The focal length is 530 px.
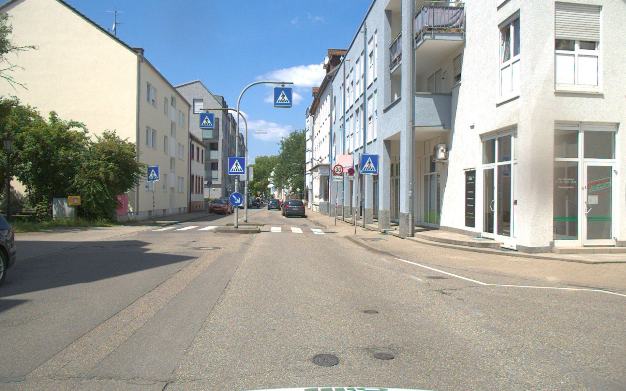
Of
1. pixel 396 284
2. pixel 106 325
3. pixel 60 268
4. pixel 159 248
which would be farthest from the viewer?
pixel 159 248

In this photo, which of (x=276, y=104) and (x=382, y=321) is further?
(x=276, y=104)

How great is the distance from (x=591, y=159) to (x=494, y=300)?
10932 mm

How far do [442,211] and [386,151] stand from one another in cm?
420

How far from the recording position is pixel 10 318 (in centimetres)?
689

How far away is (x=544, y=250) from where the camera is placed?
1367 cm

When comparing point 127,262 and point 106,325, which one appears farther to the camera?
point 127,262

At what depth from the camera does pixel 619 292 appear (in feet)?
30.5

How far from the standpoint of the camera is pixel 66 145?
28.2m

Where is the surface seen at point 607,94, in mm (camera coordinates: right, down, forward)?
(7768, -2508, 14111)

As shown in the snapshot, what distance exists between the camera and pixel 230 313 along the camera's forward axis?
7.15 meters

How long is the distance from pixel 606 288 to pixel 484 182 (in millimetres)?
10825

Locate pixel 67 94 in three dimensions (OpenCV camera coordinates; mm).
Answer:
(-14975, -5590, 31424)

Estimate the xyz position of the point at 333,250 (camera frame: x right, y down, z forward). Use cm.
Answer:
(48, 173, 1639)

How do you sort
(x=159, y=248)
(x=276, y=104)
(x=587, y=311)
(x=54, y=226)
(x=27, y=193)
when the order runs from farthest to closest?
1. (x=27, y=193)
2. (x=54, y=226)
3. (x=276, y=104)
4. (x=159, y=248)
5. (x=587, y=311)

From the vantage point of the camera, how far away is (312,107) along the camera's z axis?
59.6 m

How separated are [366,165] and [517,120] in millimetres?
7989

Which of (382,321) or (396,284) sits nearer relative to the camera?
(382,321)

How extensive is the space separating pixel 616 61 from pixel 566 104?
1885 mm

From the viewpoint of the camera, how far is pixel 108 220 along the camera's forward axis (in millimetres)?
28443

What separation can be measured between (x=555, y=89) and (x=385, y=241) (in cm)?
733

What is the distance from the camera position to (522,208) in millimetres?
14134

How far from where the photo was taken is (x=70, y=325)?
635cm
